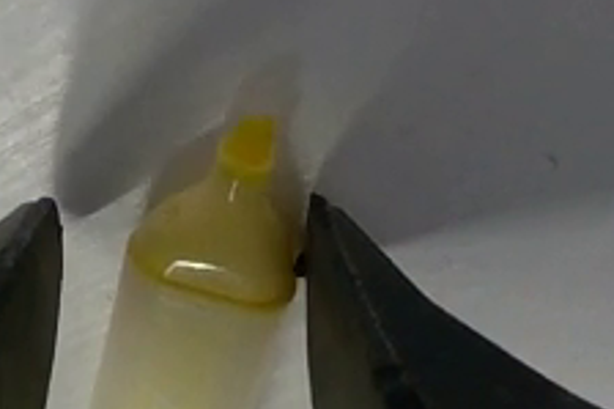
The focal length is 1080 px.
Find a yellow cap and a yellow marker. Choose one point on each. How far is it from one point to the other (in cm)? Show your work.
Yellow cap: pixel (245, 152), depth ≈ 14.2 cm
Yellow marker: pixel (204, 295), depth ≈ 14.6 cm
Difference across the image ≈ 2.0 cm
Depth difference = 14.6 - 14.2 = 0.4 cm
Straight-line distance = √(difference across the image² + depth difference²) = √(2.0² + 0.4²) = 2.0 cm
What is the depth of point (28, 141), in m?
0.149
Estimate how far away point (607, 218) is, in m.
0.141
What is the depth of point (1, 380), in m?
0.116
